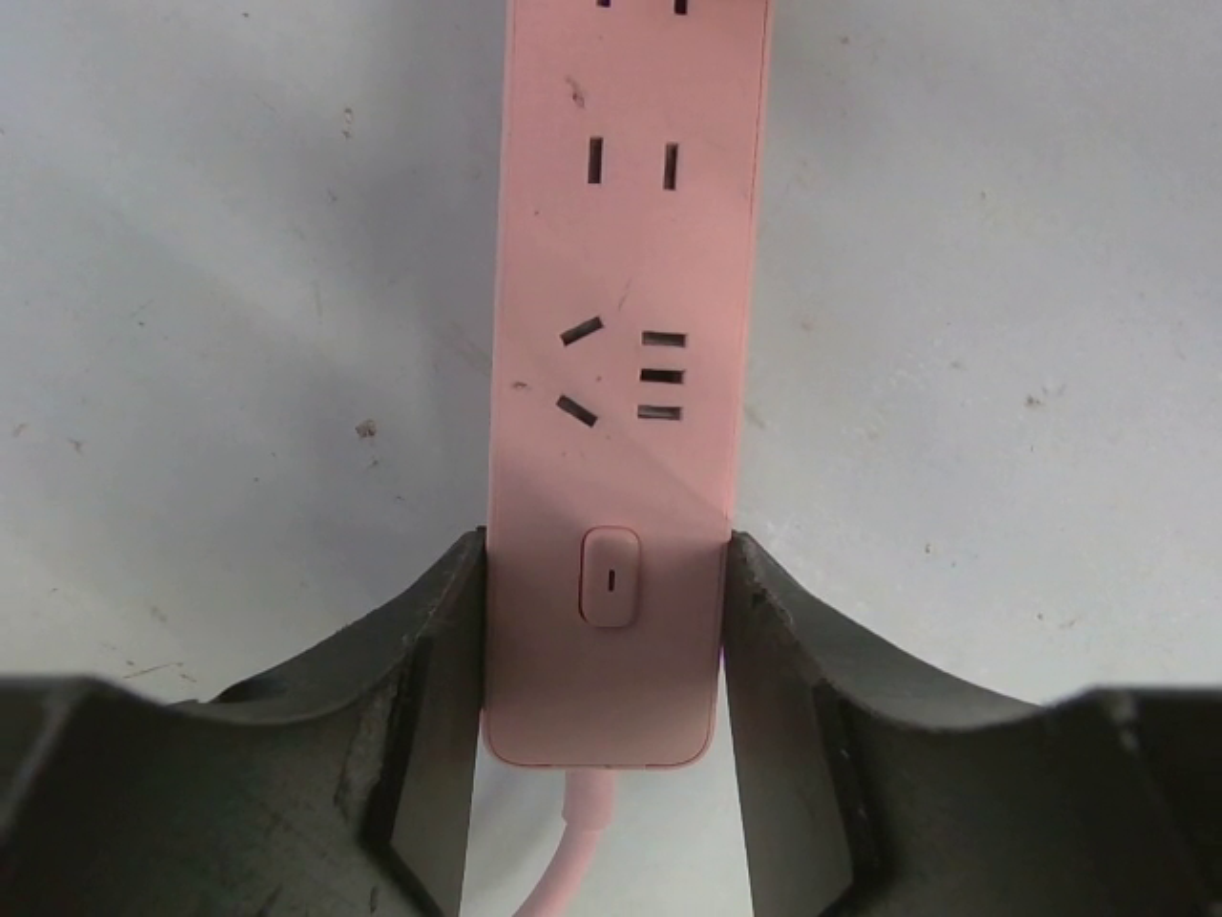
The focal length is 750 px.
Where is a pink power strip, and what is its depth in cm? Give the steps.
Location: (634, 96)
Edge pixels: (493, 376), (741, 387)
Size in pixels = √((741 - 493)² + (387 - 376)²) = 248 px
True size ≈ 4.3 cm
Distance from the camera = focal length × true size / size in pixels = 750 × 4.3 / 248 = 13.0 cm
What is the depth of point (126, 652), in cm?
15.3
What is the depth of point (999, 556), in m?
0.169
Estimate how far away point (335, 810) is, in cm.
6.4
